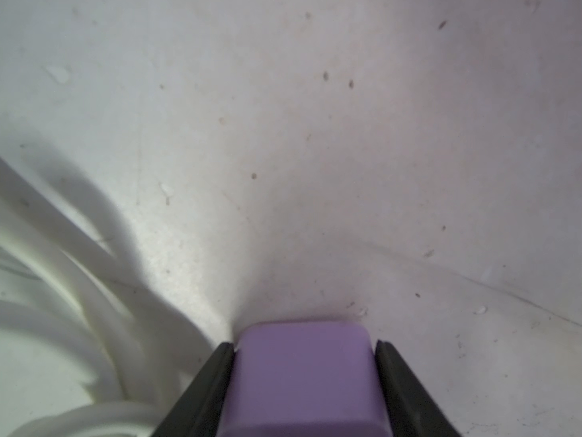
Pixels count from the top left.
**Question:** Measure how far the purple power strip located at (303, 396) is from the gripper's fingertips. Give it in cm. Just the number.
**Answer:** 2.0

